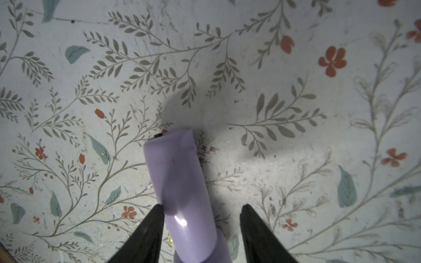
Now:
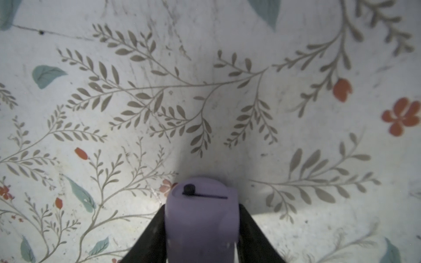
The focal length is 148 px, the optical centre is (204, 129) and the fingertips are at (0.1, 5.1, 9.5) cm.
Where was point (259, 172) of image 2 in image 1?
[234, 116]
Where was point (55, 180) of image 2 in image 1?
[79, 138]
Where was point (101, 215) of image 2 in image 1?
[114, 166]
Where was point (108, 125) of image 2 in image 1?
[120, 88]
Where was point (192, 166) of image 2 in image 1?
[183, 116]
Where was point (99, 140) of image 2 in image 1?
[113, 101]
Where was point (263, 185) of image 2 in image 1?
[238, 127]
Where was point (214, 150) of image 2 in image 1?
[198, 101]
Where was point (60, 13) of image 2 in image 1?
[86, 6]
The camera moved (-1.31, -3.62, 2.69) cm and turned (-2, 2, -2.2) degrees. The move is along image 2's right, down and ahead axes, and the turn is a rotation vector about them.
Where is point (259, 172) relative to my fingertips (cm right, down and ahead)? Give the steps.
In image 1: (234, 116)
Lens distortion: small
With the camera's turn undone = (234, 116) rotated by (2, -2, 2.2) degrees = (229, 112)
Shift in y = 112 − 172 = -60 px
Pixels from centre = 112 − 129 = -17 px
Depth = (focal length × move down − pixels from centre × move ahead) / shift = (148 × (-3.62) − (-17) × 2.69) / (-60) = (-535.76 − (-45.73)) / (-60) = -490.03 / (-60) = 8.2 cm
Right of the camera ≈ 3.0 cm
Down from the camera ≈ 2.2 cm
From the fingertips = (right, down, depth) − fingertips = (3.0, 2.2, 8.2) − (0.1, 5.1, 9.5) = (2.9, -2.9, -1.3) cm
Between the fingers? no
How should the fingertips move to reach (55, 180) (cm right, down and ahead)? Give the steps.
In image 1: (79, 138)
Lens distortion: small
With the camera's turn undone = (79, 138) rotated by (2, -2, 2.2) degrees = (70, 128)
Shift in y = 128 − 180 = -52 px
Pixels from centre = 128 − 129 = -1 px
Depth = (focal length × move down − pixels from centre × move ahead) / shift = (148 × (-3.62) − (-1) × 2.69) / (-52) = (-535.76 − (-2.69)) / (-52) = -533.07 / (-52) = 10.3 cm
Right of the camera ≈ -10.5 cm
Down from the camera ≈ 3.3 cm
From the fingertips = (right, down, depth) − fingertips = (-10.5, 3.3, 10.3) − (0.1, 5.1, 9.5) = (-10.6, -1.8, 0.8) cm
Between the fingers? no
